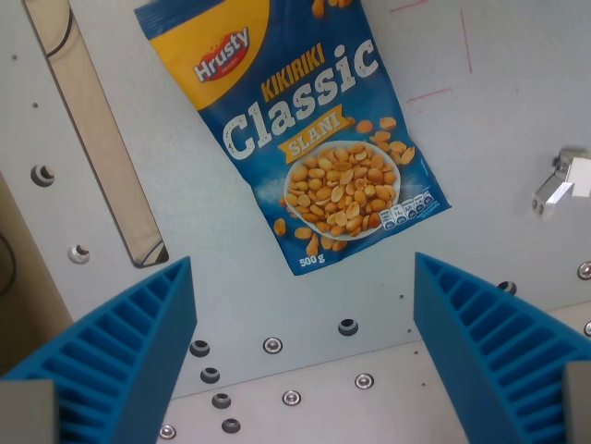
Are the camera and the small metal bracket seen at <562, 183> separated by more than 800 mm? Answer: no
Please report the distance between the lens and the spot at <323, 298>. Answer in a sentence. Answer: The depth is 491 mm.
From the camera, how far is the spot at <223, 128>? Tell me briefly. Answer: Estimated at 402 mm.
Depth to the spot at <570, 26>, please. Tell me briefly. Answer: About 409 mm.
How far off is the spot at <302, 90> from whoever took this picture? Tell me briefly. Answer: About 387 mm.
